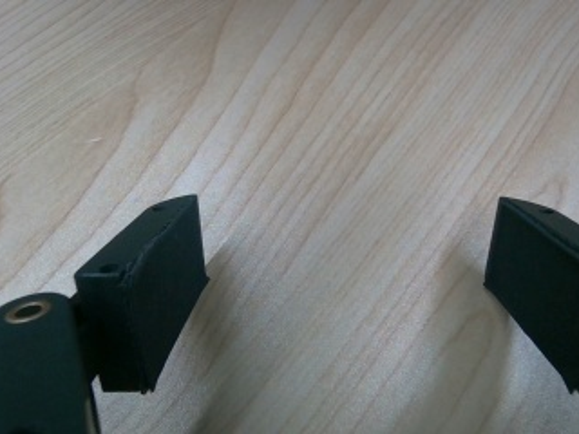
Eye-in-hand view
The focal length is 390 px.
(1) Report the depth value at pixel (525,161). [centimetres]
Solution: 11.9 centimetres
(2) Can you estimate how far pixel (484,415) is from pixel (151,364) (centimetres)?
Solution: 7.5 centimetres
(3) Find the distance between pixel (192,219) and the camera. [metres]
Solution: 0.085 metres
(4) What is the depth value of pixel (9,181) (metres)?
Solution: 0.125 metres
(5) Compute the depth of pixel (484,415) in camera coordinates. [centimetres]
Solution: 8.9 centimetres
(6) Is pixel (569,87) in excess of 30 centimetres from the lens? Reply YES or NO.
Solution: NO
